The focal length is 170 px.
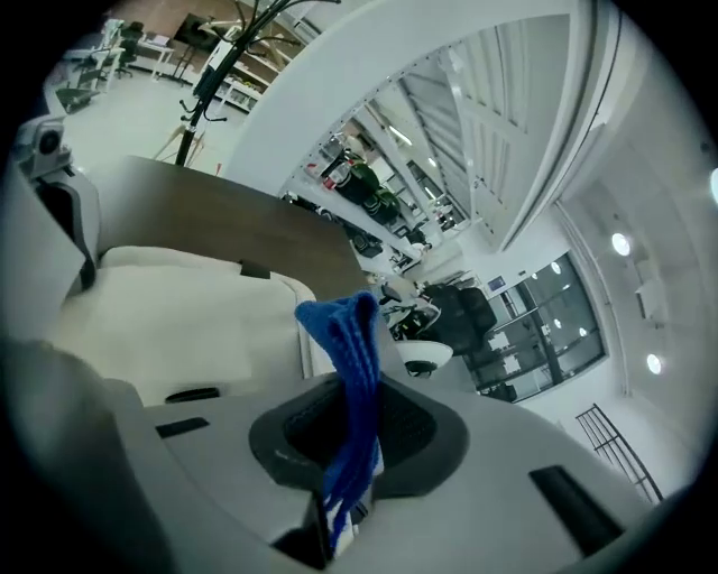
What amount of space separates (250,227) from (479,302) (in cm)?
131.2

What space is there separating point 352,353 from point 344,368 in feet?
0.034

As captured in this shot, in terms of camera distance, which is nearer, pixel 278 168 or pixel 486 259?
pixel 278 168

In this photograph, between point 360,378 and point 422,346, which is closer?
point 360,378

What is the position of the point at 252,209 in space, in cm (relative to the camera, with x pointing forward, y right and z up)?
(36.5, -28.2, 20.3)

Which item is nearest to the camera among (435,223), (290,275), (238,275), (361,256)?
(238,275)

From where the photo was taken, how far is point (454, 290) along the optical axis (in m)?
1.166

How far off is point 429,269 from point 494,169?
129.40 inches

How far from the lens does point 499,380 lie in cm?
397.0

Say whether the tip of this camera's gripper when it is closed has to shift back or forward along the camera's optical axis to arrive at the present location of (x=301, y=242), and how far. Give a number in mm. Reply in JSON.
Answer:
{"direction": "forward", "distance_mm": 347}

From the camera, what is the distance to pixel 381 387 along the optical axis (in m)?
0.089

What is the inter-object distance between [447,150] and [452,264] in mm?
4350

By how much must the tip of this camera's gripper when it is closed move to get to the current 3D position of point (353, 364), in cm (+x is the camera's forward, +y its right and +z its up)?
(-1.9, 0.2, 1.1)

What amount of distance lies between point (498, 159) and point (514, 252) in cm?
320.0

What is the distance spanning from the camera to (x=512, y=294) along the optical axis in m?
4.036

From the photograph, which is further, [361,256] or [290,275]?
[361,256]

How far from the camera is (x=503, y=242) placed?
3173 mm

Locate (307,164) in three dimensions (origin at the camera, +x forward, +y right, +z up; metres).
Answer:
(0.622, -0.241, 0.541)

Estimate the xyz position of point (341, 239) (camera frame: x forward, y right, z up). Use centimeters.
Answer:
(64.0, -8.4, 19.0)

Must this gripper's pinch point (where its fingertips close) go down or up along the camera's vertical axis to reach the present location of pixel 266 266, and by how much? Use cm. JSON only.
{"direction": "up", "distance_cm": 10.0}

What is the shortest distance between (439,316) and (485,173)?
10.412 ft

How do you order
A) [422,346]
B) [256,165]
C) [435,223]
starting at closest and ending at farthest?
[256,165] → [422,346] → [435,223]

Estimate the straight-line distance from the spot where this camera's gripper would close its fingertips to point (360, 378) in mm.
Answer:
20

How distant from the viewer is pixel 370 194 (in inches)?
45.27

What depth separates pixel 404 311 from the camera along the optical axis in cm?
101.7

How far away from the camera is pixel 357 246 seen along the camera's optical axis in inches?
69.36

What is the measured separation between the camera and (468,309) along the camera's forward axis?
1.076 meters
